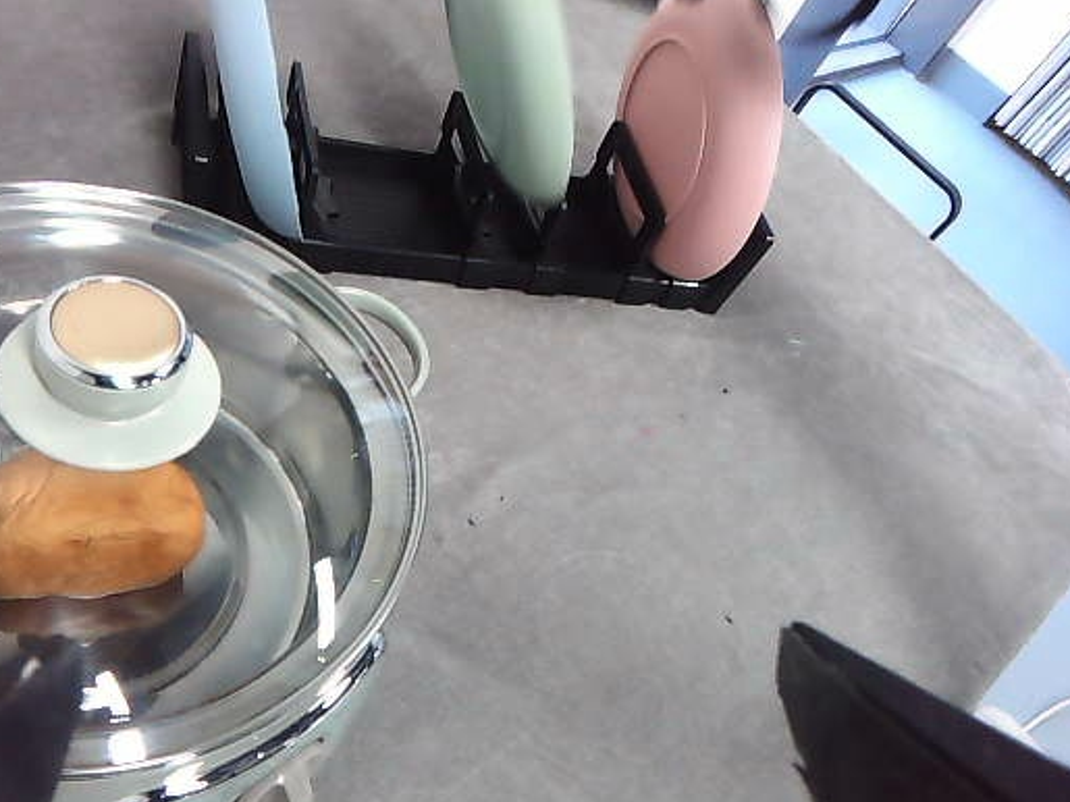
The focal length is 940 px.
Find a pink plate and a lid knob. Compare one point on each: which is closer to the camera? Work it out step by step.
Pink plate: pixel (699, 127), depth: about 59.6 cm
Lid knob: pixel (111, 335), depth: about 29.3 cm
Comparison: 29.3 < 59.6
Answer: lid knob
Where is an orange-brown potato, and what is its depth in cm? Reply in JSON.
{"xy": [77, 524], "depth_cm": 35.6}
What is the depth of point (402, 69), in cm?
79.5
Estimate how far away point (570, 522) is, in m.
0.563
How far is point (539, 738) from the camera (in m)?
0.474
